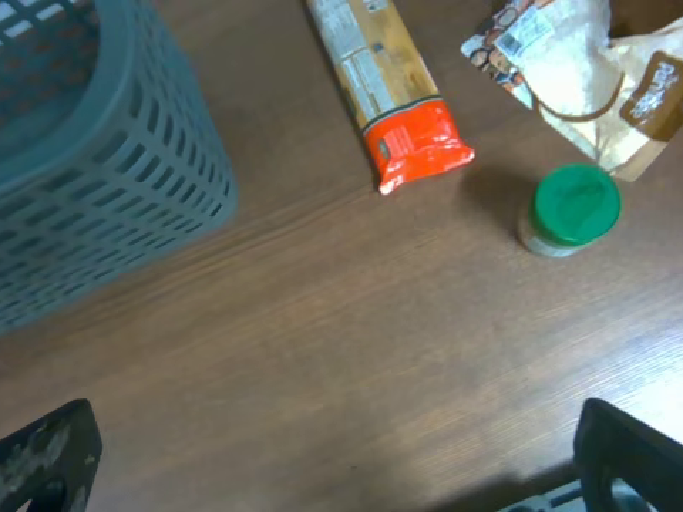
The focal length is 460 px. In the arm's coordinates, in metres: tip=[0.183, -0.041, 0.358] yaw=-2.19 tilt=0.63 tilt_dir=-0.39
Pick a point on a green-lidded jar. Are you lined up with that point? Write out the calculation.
Green-lidded jar: pixel (571, 214)
Going straight down, the gripper lands at: (404, 357)
Error right in the image ~ 0.139 m
Error up in the image ~ 0.117 m
Image right, in the arm's axes = (cos(yaw), sin(yaw)) = (cos(-2.19), sin(-2.19)) = (-0.580, -0.814)
Image up, in the arm's axes = (-sin(yaw), cos(yaw)) = (0.814, -0.580)
Move = error right * image right + error up * image up = 0.139 * (-0.580, -0.814) + 0.117 * (0.814, -0.580) = (0.015, -0.181) m
Target = tip + move = (0.183, -0.041) + (0.015, -0.181) = (0.198, -0.222) m
Length of the move = sqrt(0.015**2 + (-0.181)**2) = 0.182 m
Lined up (within 0.02 m)? 0.182 >= 0.02, so no
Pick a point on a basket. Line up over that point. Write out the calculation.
Basket: pixel (63, 175)
Going straight down, the gripper lands at: (404, 357)
Error right in the image ~ -0.187 m
Error up in the image ~ 0.110 m
Image right, in the arm's axes = (cos(yaw), sin(yaw)) = (cos(-2.19), sin(-2.19)) = (-0.580, -0.814)
Image up, in the arm's axes = (-sin(yaw), cos(yaw)) = (0.814, -0.580)
Move = error right * image right + error up * image up = -0.187 * (-0.580, -0.814) + 0.110 * (0.814, -0.580) = (0.198, 0.088) m
Target = tip + move = (0.183, -0.041) + (0.198, 0.088) = (0.381, 0.047) m
Length of the move = sqrt(0.198**2 + 0.088**2) = 0.217 m
Lined up already (within 0.02 m)? 0.217 >= 0.02, so no
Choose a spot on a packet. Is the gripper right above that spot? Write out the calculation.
Packet: pixel (404, 120)
Going straight down, the gripper lands at: (404, 357)
Error right in the image ~ 0.005 m
Error up in the image ~ 0.234 m
Image right, in the arm's axes = (cos(yaw), sin(yaw)) = (cos(-2.19), sin(-2.19)) = (-0.580, -0.814)
Image up, in the arm's axes = (-sin(yaw), cos(yaw)) = (0.814, -0.580)
Move = error right * image right + error up * image up = 0.005 * (-0.580, -0.814) + 0.234 * (0.814, -0.580) = (0.188, -0.140) m
Target = tip + move = (0.183, -0.041) + (0.188, -0.140) = (0.371, -0.181) m
Length of the move = sqrt(0.188**2 + (-0.140)**2) = 0.234 m
Lined up (within 0.02 m)? 0.234 >= 0.02, so no
